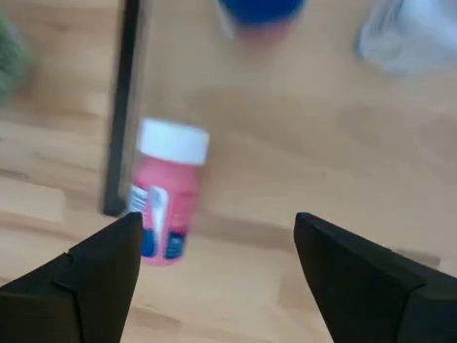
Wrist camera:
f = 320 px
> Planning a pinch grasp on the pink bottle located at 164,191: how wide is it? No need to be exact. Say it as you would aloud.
Four centimetres
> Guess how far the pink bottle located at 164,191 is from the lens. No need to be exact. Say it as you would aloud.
Seventeen centimetres
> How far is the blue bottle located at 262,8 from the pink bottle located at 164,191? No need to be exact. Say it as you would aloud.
Ten centimetres
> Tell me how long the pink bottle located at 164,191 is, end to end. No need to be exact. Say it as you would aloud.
Eight centimetres
